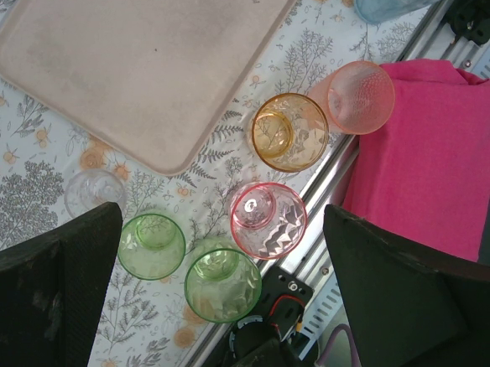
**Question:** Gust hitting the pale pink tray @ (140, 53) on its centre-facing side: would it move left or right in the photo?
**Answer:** left

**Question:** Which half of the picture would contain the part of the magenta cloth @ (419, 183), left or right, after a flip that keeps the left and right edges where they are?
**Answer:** right

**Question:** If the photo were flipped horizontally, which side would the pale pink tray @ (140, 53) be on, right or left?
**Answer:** right

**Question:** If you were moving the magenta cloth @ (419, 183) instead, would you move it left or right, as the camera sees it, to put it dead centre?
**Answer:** left

